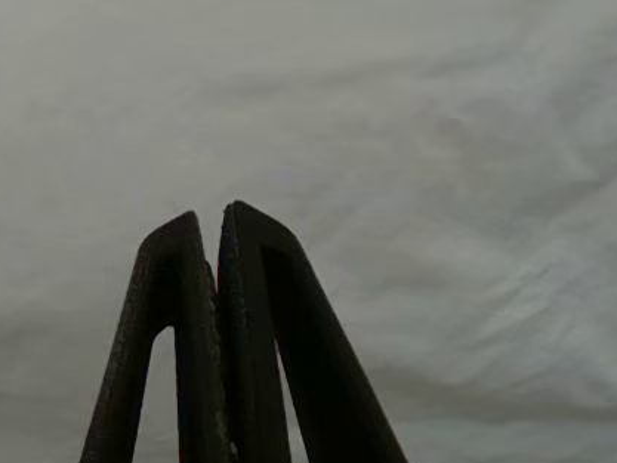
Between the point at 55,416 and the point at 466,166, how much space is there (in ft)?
0.57

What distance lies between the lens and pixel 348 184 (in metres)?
0.33

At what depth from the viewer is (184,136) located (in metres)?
0.32

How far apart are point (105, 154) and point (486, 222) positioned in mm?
132

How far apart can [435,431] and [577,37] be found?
6.17 inches

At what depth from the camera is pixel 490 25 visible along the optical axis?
1.098 feet

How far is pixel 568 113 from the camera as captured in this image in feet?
1.13

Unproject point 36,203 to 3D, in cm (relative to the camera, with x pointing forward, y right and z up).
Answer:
(31.4, -9.1, 0.9)

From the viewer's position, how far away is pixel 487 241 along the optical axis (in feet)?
1.15

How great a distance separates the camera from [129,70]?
1.034 ft

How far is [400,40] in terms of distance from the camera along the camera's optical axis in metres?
0.33

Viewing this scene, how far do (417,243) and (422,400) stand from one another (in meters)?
0.07

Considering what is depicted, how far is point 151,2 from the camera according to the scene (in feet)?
1.05

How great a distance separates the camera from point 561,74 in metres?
0.34

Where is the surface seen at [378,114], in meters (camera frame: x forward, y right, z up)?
(0.328, 0.021, 0.038)

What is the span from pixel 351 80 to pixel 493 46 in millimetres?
48

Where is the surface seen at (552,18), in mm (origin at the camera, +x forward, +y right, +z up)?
(339, 77, 69)

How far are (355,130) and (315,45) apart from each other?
3.1 cm
